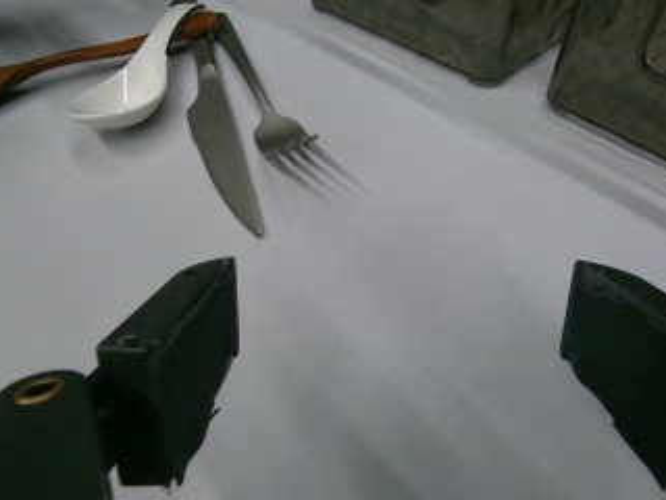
Input: pixel (306,255) further than 40 cm from cam
Yes or no?
Output: No
Input: I need to know which is nearer the camera, pixel (173,267) or pixel (117,334).
Output: Pixel (117,334)
Input: Which lies at the greater depth: pixel (232,136) or pixel (662,209)?
Output: Pixel (232,136)
Input: How far back from the lens is pixel (604,476)?
Output: 11.2 cm
Input: the depth at pixel (277,111)?
Output: 22.9 cm
Input: In three-dimensional space, how far apart are pixel (604,476) and pixel (173,267)?
Output: 15.2 cm
Input: How far does pixel (117,334) sit from pixel (662,209)?
Output: 18.4 cm
